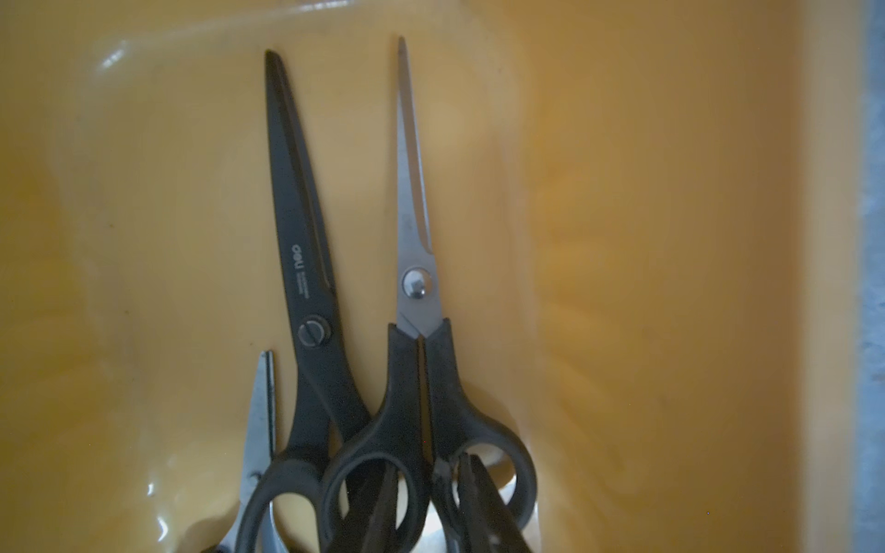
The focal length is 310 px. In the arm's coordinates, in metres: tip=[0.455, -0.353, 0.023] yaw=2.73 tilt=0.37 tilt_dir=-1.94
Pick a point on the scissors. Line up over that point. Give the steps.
Scissors: pixel (259, 448)
Going straight down, the gripper lands at: (435, 458)
Error right in the image ~ -0.053 m
Error up in the image ~ 0.004 m
Image right, in the arm's axes = (cos(yaw), sin(yaw)) = (cos(2.73), sin(2.73)) = (-0.916, 0.400)
Image up, in the arm's axes = (-sin(yaw), cos(yaw)) = (-0.400, -0.916)
Move = error right * image right + error up * image up = -0.053 * (-0.916, 0.400) + 0.004 * (-0.400, -0.916) = (0.047, -0.025) m
New position = tip + move = (0.455, -0.353) + (0.047, -0.025) = (0.502, -0.378) m
Length of the move = sqrt(0.047**2 + (-0.025)**2) = 0.053 m
Lined up to begin with (within 0.02 m)? 0.053 >= 0.02, so no
